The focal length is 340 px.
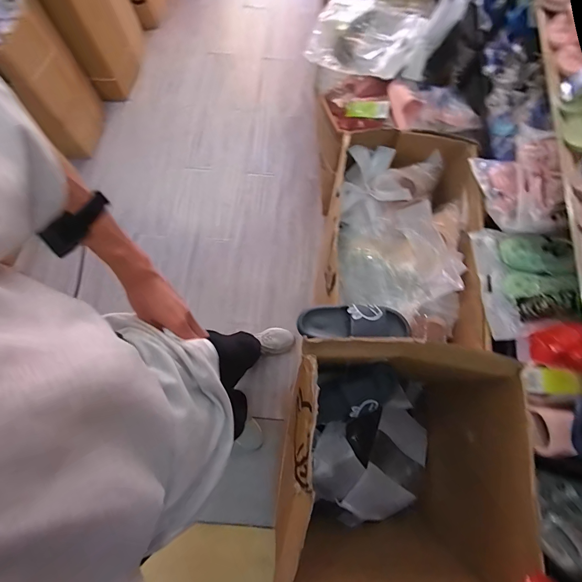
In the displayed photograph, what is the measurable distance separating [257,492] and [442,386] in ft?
2.733

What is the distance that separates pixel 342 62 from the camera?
129.7 cm

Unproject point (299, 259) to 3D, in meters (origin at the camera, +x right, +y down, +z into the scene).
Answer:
(0.044, -0.160, 1.699)

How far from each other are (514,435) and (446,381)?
479 mm

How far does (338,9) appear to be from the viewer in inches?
51.44

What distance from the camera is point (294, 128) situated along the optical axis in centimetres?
183.9

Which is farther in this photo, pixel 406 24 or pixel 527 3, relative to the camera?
pixel 406 24

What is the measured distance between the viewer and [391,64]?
1203 millimetres

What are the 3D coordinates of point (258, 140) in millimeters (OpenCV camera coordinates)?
(-180, -827, 1852)

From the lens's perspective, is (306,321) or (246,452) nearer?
(306,321)

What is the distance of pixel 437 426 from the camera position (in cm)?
121.6

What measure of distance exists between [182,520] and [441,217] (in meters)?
1.080

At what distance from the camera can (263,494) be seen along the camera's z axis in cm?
134.5

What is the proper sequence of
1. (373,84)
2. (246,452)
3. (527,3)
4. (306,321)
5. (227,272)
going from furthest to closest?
(227,272) → (246,452) → (373,84) → (527,3) → (306,321)

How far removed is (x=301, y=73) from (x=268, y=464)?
1.970m

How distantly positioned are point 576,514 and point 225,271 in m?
1.479

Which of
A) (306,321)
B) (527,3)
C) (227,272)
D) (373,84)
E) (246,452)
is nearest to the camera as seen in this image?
(306,321)

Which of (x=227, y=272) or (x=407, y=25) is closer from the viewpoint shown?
(x=407, y=25)

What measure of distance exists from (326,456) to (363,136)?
993mm

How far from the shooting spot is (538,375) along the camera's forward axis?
790 millimetres

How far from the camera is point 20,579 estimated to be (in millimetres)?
170

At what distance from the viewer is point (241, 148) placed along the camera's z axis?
1847mm

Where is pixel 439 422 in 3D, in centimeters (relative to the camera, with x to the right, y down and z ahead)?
(53.4, 47.4, 121.8)
